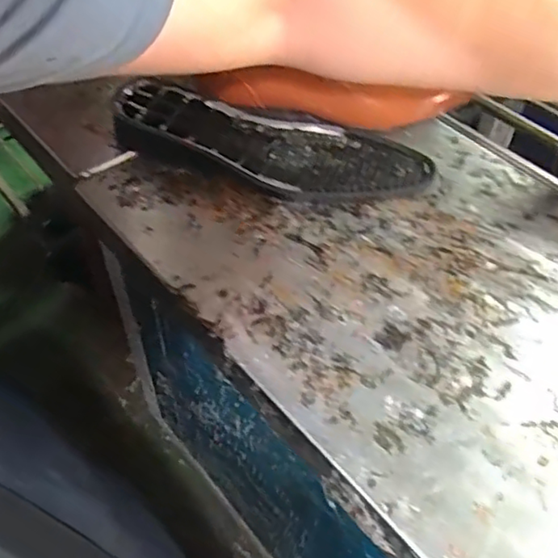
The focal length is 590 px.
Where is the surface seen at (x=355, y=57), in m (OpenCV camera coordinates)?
(0.047, -0.137, 0.359)

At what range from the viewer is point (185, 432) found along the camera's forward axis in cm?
94.1

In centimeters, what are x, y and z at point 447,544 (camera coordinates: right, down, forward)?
(8.8, 13.8, 30.9)

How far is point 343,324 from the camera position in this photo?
392mm

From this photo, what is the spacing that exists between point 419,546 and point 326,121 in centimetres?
35.5

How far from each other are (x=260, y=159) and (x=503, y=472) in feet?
0.967

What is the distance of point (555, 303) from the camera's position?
1.340ft

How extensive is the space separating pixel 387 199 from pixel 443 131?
112 mm

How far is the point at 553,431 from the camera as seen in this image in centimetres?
34.8

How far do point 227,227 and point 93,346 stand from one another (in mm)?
818

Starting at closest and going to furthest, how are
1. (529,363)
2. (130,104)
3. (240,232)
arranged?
(529,363) → (240,232) → (130,104)

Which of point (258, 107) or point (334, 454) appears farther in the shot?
point (258, 107)

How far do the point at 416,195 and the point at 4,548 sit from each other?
15.29 inches

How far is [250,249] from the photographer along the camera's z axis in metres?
0.435

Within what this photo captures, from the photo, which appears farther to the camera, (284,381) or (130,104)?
(130,104)

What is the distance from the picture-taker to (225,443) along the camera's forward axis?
77.2 cm

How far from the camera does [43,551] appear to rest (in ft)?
1.329

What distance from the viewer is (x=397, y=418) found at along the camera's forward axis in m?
0.350

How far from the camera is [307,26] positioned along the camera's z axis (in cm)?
34.9

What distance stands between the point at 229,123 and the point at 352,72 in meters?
0.159

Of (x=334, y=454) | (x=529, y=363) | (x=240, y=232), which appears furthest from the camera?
(x=240, y=232)

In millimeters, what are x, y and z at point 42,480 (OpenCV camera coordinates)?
(-178, 151, 447)

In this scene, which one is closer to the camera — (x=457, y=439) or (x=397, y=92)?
(x=457, y=439)
